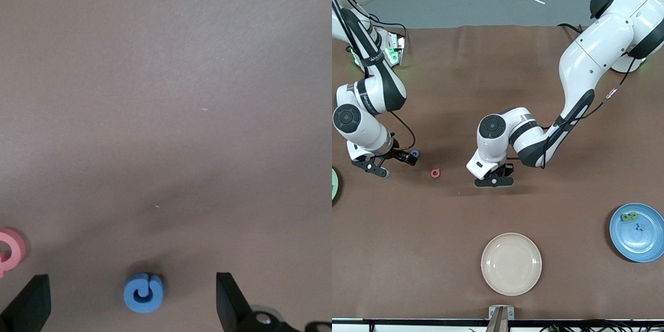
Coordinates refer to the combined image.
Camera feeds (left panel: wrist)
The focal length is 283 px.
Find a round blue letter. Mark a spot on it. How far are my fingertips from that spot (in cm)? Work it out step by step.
Where the fingertips would meet: at (133, 278), depth: about 16.4 cm
Round blue letter: at (143, 291), depth: about 21.8 cm
Forward = object depth - fingertip depth = 21.8 - 16.4 = 5.4 cm
Right of the fingertips: about 0.5 cm
Down from the fingertips: about 3.0 cm
Distance = sqrt(forward^2 + right^2 + down^2) = sqrt(5.4^2 + 0.5^2 + 3.0^2) = 6.2 cm
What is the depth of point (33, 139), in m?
0.204
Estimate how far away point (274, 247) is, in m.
0.217
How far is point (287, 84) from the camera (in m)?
0.192
